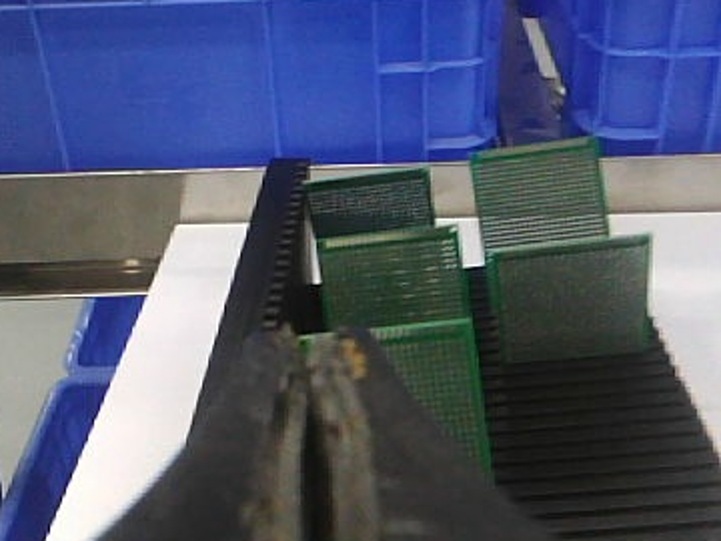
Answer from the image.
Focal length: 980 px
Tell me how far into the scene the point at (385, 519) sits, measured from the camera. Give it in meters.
0.08 m
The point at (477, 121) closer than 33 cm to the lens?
no
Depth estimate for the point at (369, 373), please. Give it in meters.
0.11 m
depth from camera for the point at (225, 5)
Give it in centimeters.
56 cm
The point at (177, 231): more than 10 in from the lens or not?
yes
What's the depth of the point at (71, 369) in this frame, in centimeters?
101 cm
